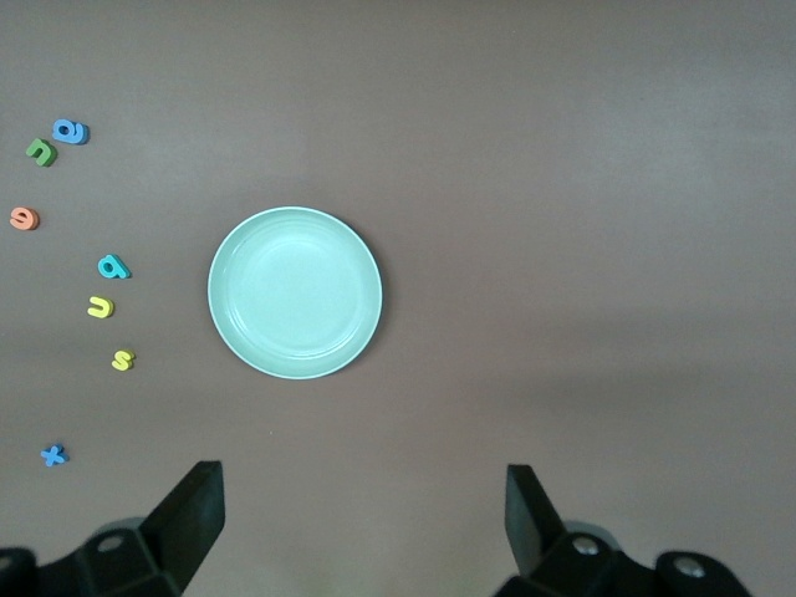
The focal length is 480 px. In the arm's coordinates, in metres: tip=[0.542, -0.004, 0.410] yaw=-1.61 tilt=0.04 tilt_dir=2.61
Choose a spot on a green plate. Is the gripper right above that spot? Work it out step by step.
Green plate: at (295, 294)
Spot straight below the gripper: (394, 299)
Offset right in the image ≈ -0.116 m
Offset up in the image ≈ 0.008 m
Image right, in the arm's axes = (cos(yaw), sin(yaw)) = (cos(-1.61), sin(-1.61)) = (-0.039, -0.999)
Image up, in the arm's axes = (-sin(yaw), cos(yaw)) = (0.999, -0.039)
Move = offset right * image right + offset up * image up = -0.116 * (-0.039, -0.999) + 0.008 * (0.999, -0.039) = (0.013, 0.116) m
Target = tip + move = (0.542, -0.004) + (0.013, 0.116) = (0.555, 0.112) m
Distance to move = sqrt(0.013^2 + 0.116^2) = 0.117 m
Lined up (within 0.02 m)? 0.117 >= 0.02, so no
